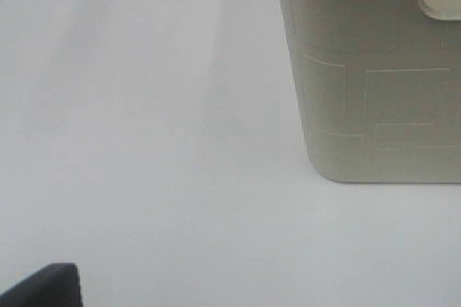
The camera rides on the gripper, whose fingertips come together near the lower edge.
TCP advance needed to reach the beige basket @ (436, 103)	16.0 centimeters
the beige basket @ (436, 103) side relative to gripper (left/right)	right
